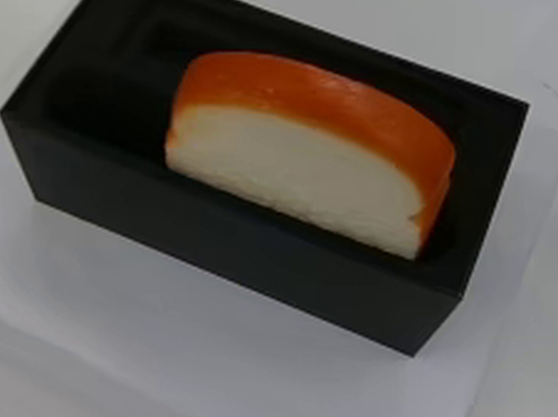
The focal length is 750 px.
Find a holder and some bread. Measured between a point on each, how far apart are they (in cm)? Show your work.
Holder: at (250, 247), depth ≈ 30.6 cm
Bread: at (319, 156), depth ≈ 24.6 cm
Difference in the image plane ≈ 3.9 cm
Depth difference = 30.6 - 24.6 = 6.0 cm
Straight-line distance = sqrt(difference in the image plane^2 + depth difference^2) = sqrt(3.9^2 + 6.0^2) = 7.2 cm
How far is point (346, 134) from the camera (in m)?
0.234
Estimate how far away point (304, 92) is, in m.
0.236
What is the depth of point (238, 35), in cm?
32.0
